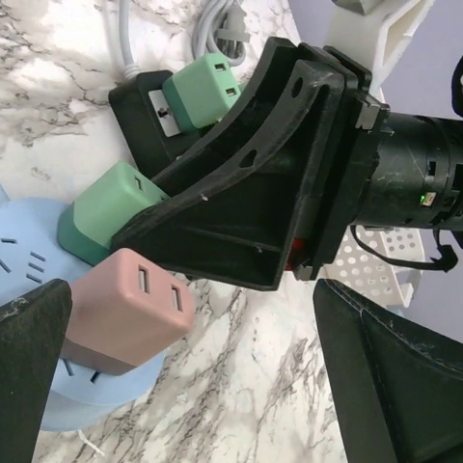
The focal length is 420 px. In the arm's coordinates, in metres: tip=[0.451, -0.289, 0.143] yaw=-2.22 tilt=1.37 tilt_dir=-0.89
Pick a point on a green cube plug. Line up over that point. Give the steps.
Green cube plug: pixel (123, 193)
Where the gripper would land: (166, 295)
Offset right in the picture: about -0.007 m
Offset up in the picture: about 0.049 m
Picture right, in the arm's axes = (cos(yaw), sin(yaw)) = (cos(-2.22), sin(-2.22)) = (-0.605, -0.797)
Picture up, in the arm's axes = (-sin(yaw), cos(yaw)) = (0.797, -0.605)
Move = offset right * picture right + offset up * picture up = -0.007 * (-0.605, -0.797) + 0.049 * (0.797, -0.605) = (0.043, -0.024) m
Target = tip + move = (0.451, -0.289) + (0.043, -0.024) = (0.494, -0.313) m
Length of the move = sqrt(0.043^2 + (-0.024)^2) = 0.049 m
Lined up already (within 0.02 m)? 0.049 >= 0.02, so no
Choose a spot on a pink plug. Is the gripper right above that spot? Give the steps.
Pink plug: pixel (132, 313)
Where the gripper would land: (166, 295)
Offset right in the picture: about -0.013 m
Offset up in the picture: about -0.008 m
Picture right, in the arm's axes = (cos(yaw), sin(yaw)) = (cos(-2.22), sin(-2.22)) = (-0.605, -0.797)
Picture up, in the arm's axes = (-sin(yaw), cos(yaw)) = (0.797, -0.605)
Move = offset right * picture right + offset up * picture up = -0.013 * (-0.605, -0.797) + (-0.008) * (0.797, -0.605) = (0.001, 0.015) m
Target = tip + move = (0.451, -0.289) + (0.001, 0.015) = (0.452, -0.274) m
Length of the move = sqrt(0.001^2 + 0.015^2) = 0.015 m
Lined up (within 0.02 m)? 0.015 < 0.02, so yes
